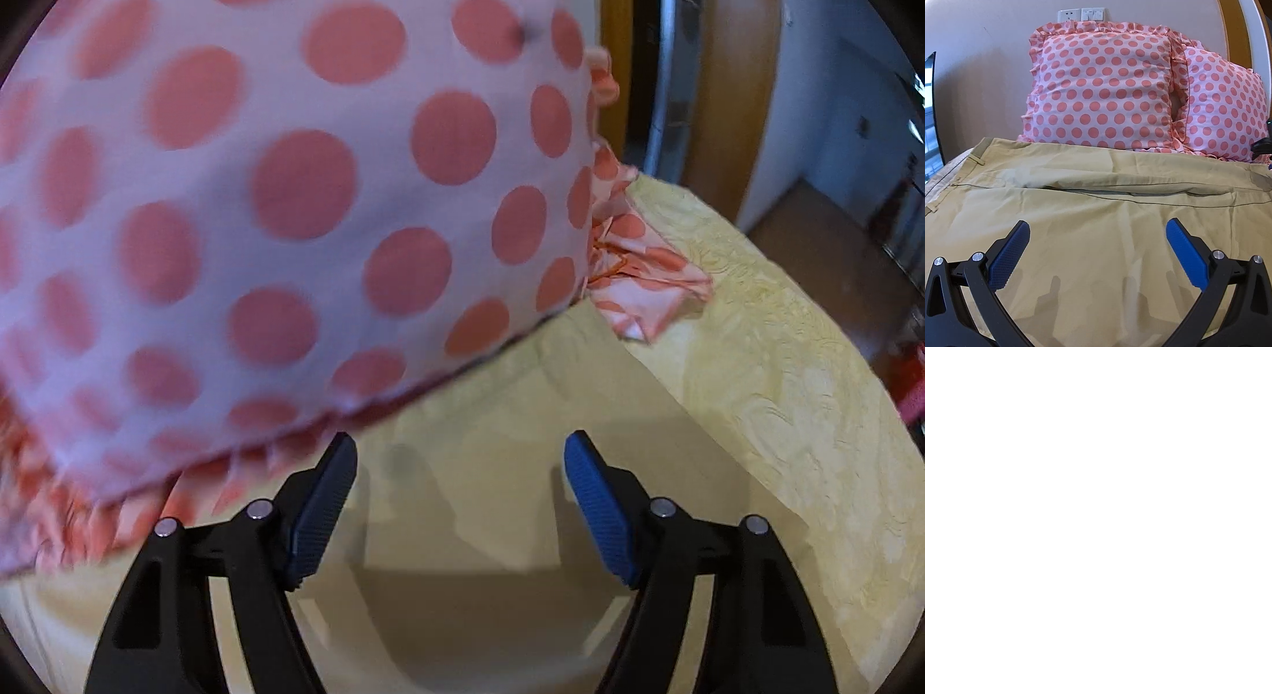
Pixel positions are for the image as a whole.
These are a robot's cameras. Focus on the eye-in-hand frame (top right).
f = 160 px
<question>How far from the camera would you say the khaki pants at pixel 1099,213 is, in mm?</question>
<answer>204 mm</answer>
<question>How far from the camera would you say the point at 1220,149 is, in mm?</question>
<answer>374 mm</answer>
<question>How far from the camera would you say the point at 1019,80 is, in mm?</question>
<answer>487 mm</answer>
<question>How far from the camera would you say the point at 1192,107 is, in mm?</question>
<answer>413 mm</answer>
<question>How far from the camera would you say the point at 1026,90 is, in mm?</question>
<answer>504 mm</answer>
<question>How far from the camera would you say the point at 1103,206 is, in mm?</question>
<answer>216 mm</answer>
